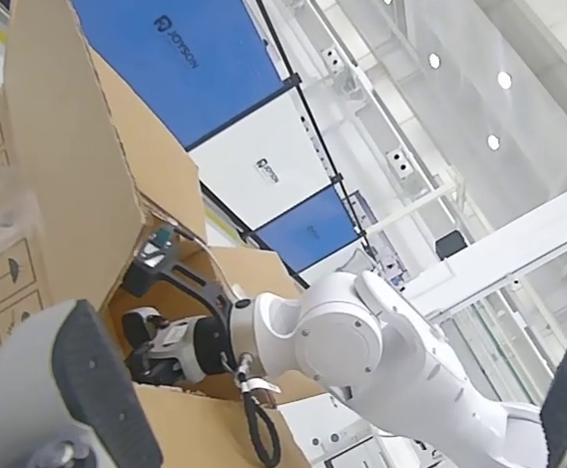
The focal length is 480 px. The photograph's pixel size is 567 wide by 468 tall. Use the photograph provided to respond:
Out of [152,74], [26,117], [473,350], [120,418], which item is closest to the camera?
[120,418]

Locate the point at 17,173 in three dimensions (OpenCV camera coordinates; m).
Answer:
(-0.164, -0.037, 0.316)

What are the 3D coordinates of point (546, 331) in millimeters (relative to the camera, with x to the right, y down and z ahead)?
(3922, 1420, 6630)

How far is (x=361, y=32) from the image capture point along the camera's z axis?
765.5 cm

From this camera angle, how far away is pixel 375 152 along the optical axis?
7.17 metres

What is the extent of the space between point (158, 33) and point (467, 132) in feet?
17.54

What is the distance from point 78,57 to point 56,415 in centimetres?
22.6

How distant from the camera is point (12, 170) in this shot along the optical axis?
0.32m

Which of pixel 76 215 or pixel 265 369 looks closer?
pixel 76 215

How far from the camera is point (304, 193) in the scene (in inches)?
188.05

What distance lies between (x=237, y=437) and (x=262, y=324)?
0.10 m

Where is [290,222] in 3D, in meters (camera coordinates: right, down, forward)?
(0.088, -0.118, 5.049)

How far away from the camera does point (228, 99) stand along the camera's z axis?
351.9cm

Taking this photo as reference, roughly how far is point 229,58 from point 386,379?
3130 mm

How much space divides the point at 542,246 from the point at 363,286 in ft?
18.03

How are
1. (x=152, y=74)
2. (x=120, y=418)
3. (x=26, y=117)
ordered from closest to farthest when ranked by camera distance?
(x=120, y=418) → (x=26, y=117) → (x=152, y=74)

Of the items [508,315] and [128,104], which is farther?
[508,315]

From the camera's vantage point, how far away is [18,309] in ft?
0.95

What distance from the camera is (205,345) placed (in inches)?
16.69

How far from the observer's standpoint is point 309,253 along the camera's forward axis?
583.6cm

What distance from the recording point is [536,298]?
681.0 centimetres

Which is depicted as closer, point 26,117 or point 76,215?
point 76,215

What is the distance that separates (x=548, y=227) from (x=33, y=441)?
230.57 inches
